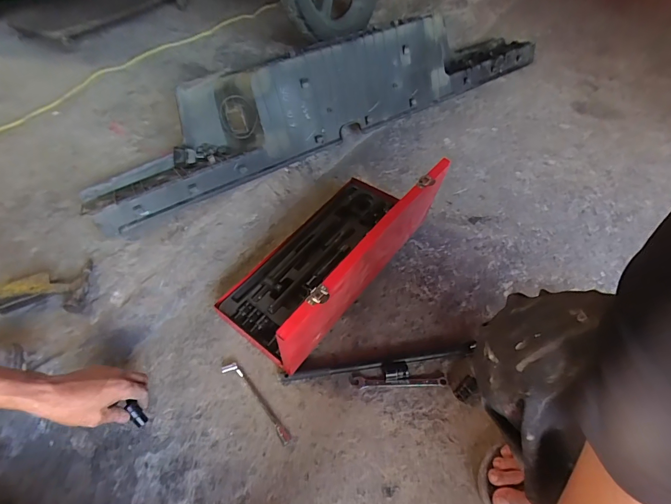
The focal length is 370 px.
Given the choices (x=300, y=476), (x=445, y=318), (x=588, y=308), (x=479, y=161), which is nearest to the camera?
(x=588, y=308)

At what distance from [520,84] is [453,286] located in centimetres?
88.2

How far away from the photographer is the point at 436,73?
3.696ft

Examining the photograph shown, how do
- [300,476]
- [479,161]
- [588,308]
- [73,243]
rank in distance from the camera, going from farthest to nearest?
[479,161]
[73,243]
[300,476]
[588,308]

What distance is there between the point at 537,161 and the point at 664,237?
0.88m

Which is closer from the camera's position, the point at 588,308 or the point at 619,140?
the point at 588,308

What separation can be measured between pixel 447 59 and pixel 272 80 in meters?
0.78

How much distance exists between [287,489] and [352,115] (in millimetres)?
835

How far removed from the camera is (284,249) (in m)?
0.76

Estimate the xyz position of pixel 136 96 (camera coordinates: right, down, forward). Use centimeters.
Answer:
(-59.4, -46.3, 109.9)

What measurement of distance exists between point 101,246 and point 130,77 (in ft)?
2.10

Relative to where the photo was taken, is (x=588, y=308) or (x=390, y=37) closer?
(x=588, y=308)

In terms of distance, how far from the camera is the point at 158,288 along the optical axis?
0.71 meters

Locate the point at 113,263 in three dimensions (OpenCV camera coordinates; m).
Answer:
(-0.445, 0.024, 0.733)

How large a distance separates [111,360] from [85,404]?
6.79 inches

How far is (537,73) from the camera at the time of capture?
1299 mm

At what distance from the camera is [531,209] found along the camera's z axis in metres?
0.85

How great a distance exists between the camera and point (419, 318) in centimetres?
69.2

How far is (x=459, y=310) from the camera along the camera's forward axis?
697 mm

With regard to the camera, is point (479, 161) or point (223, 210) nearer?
point (223, 210)

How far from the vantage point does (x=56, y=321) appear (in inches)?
25.93

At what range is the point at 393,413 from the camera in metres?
0.59

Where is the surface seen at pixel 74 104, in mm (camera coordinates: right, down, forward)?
(-743, -419, 1049)
